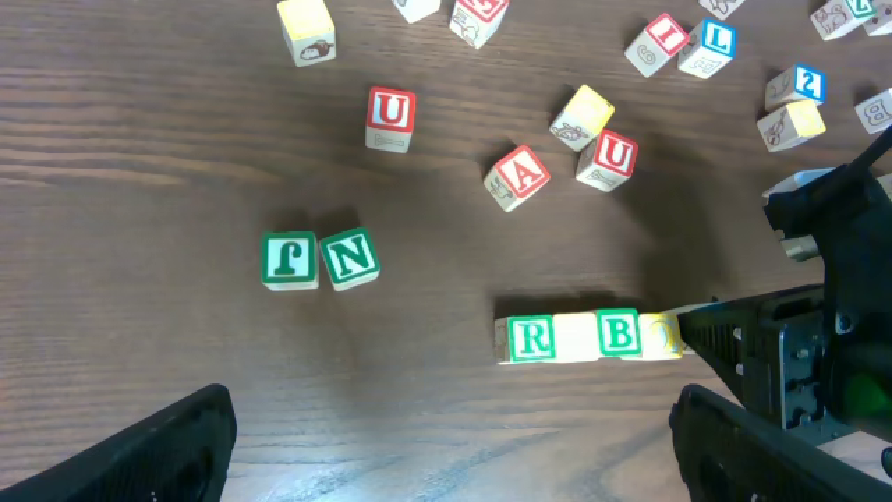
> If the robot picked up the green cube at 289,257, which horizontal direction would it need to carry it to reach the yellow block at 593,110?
Right.
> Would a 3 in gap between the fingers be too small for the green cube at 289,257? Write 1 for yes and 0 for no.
0
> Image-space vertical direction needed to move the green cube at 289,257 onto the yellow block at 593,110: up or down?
Up.
